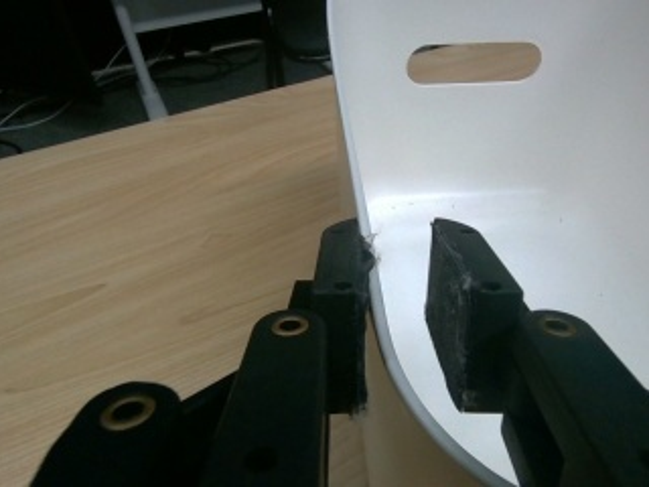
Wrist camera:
sensor-to-point <510, 232> distance: 283 millimetres.
direct distance point <218, 216>–point <157, 234>: 44 millimetres.
real distance point <510, 232> to point <11, 400>: 300 millimetres.
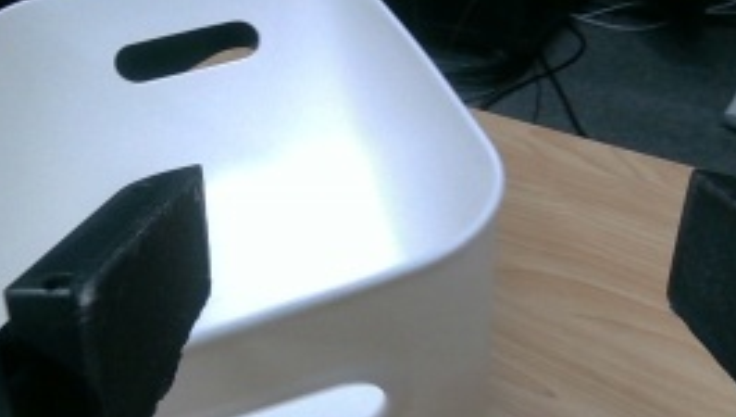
sensor-to-point <323, 120> distance: 382 millimetres.
direct distance point <337, 362>–point <573, 1>: 1907 millimetres.
real distance point <467, 76> to point <567, 304>: 1431 millimetres.
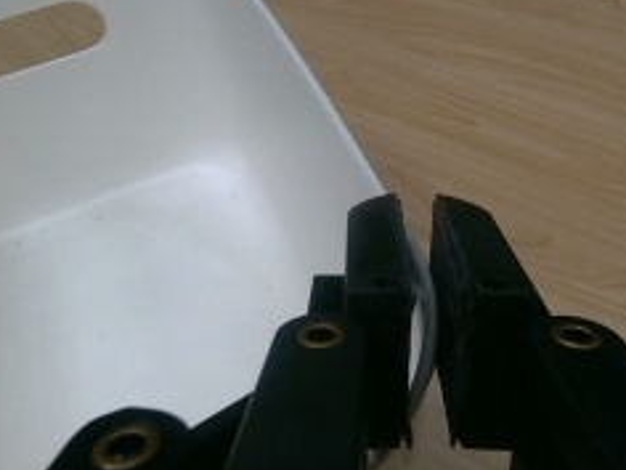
sensor-to-point <367, 134> distance: 345 millimetres.
direct distance point <30, 466>–point <500, 343>: 216 millimetres.
real distance point <550, 6> to point <367, 134>: 188 millimetres.
